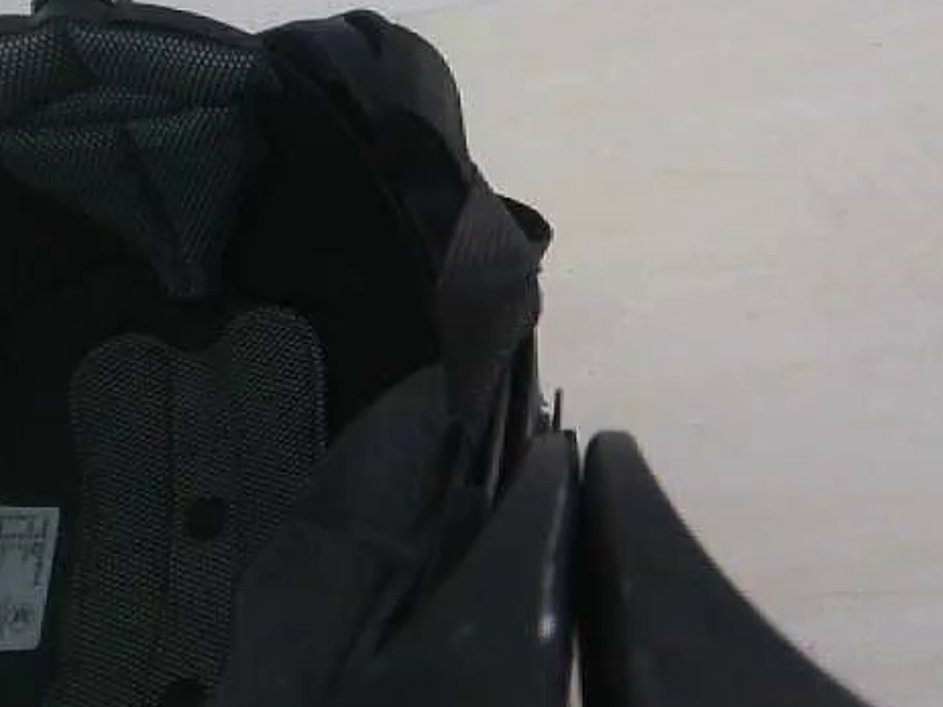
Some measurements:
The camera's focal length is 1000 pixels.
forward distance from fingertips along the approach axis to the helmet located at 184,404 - 171 mm
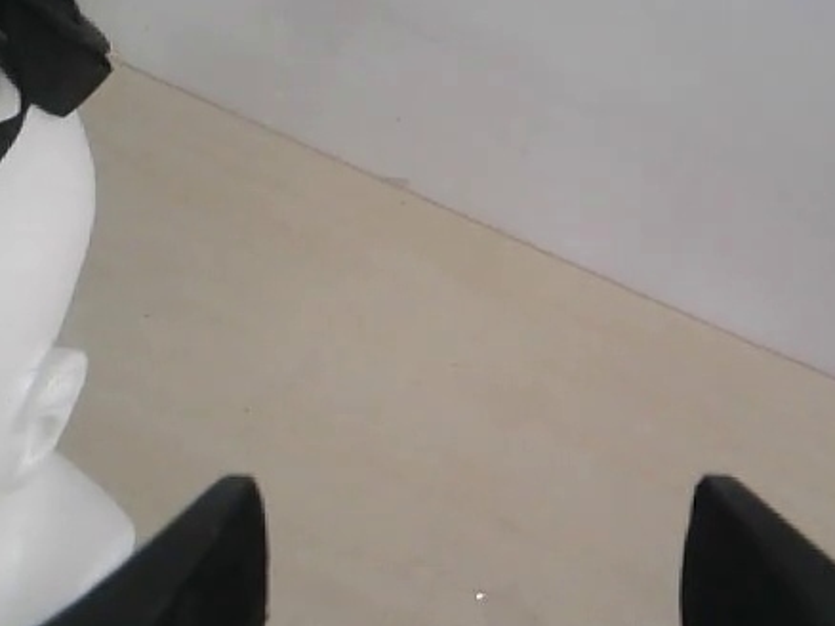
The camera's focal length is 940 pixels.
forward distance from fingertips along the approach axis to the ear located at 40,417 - 167 mm
